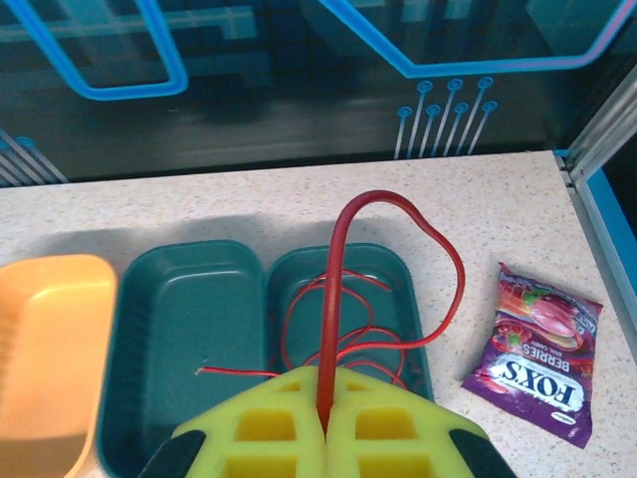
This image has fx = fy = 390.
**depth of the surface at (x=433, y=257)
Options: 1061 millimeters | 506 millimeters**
506 millimeters

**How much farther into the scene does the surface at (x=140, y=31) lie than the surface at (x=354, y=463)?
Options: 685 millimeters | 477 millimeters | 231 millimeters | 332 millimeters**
332 millimeters

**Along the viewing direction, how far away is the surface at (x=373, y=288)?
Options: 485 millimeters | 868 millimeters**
485 millimeters

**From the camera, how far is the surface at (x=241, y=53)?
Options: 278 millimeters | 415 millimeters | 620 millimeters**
415 millimeters

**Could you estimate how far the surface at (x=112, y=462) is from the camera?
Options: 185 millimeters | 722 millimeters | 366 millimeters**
366 millimeters

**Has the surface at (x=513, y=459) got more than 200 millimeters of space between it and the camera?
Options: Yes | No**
Yes

